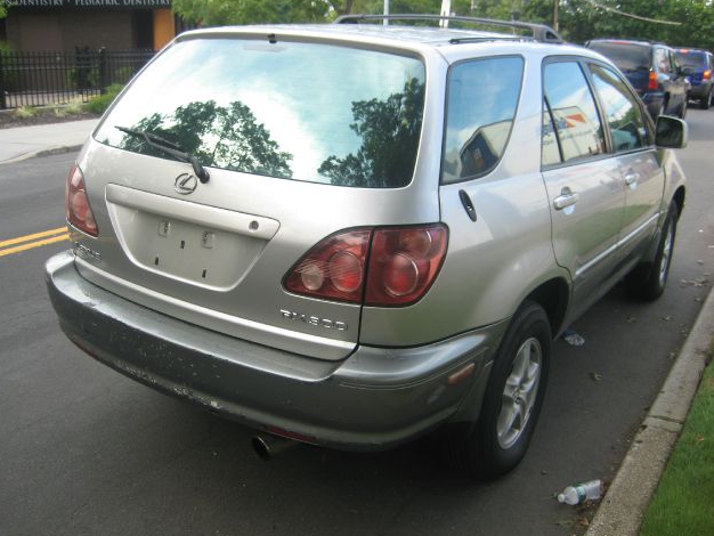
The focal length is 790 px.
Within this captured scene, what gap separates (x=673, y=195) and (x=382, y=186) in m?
3.85

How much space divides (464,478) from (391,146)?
1590mm

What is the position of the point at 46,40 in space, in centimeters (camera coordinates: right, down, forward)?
(-1069, -782, 2733)

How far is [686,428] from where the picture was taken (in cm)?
390

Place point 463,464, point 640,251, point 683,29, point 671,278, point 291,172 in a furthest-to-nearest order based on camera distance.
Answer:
point 683,29 > point 671,278 > point 640,251 > point 463,464 > point 291,172

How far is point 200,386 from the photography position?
9.64ft

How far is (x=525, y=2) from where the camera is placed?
46.5 m

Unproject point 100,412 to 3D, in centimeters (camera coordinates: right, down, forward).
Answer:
(-127, 72, 395)

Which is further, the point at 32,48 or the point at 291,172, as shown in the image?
the point at 32,48

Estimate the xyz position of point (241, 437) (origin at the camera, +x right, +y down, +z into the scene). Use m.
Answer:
(-0.55, 0.81, 3.78)

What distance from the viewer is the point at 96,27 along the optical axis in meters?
28.1

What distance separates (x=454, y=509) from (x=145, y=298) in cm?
155

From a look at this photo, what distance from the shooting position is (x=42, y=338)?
482 cm

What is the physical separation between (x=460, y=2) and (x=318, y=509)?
122ft

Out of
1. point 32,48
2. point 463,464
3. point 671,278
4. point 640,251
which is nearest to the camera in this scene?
point 463,464

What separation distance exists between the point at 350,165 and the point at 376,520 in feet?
4.77

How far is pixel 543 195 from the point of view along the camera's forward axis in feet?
11.5

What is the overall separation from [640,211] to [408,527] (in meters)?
2.68

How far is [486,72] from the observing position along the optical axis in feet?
10.9

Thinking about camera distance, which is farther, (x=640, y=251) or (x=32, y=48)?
(x=32, y=48)

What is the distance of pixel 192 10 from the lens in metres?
19.7

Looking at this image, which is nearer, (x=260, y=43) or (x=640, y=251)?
(x=260, y=43)

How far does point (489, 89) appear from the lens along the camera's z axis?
10.9 ft
